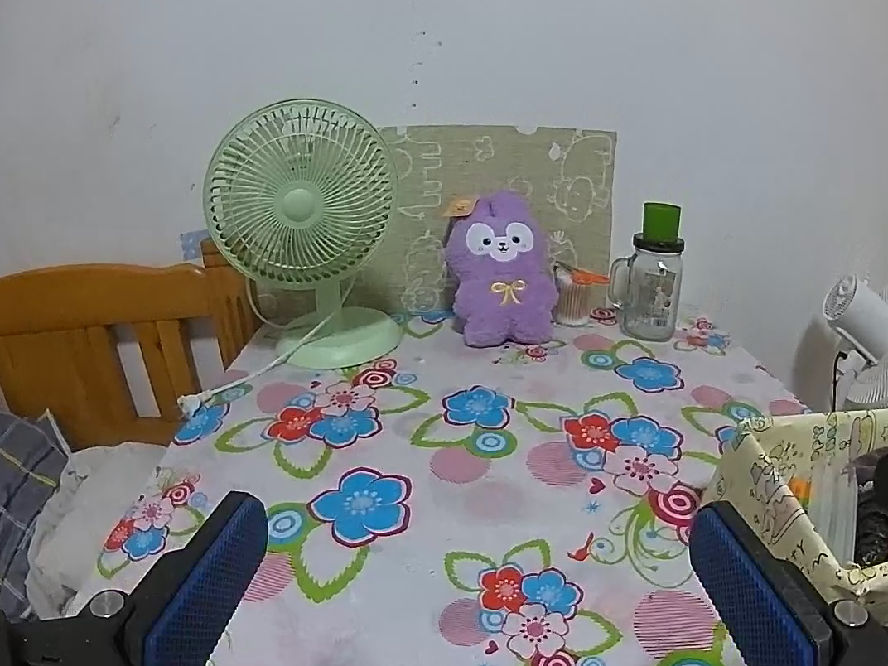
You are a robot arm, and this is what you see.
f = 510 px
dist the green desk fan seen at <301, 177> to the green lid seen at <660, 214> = 0.451 m
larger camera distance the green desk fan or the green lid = the green lid
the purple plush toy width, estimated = 0.126 m
